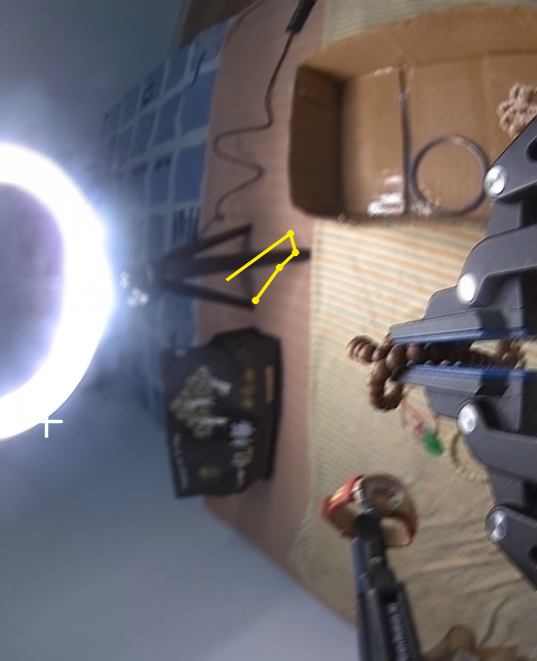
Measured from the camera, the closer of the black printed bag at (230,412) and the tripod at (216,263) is the tripod.
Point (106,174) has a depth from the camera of 0.952 meters.
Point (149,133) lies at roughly 0.759 meters from the camera.
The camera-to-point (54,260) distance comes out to 0.272 meters.
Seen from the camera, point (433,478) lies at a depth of 0.298 meters.
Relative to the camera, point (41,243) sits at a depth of 0.261 meters.
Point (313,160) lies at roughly 0.309 meters from the camera.
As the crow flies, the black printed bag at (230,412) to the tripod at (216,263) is 0.193 meters.
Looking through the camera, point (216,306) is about 0.566 meters away.
